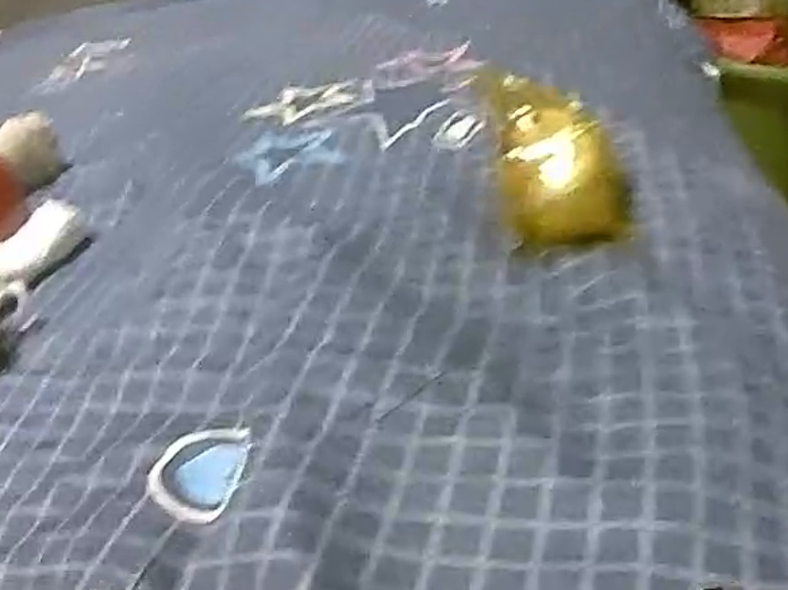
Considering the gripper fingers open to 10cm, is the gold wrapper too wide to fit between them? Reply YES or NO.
NO

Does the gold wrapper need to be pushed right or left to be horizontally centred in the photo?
left

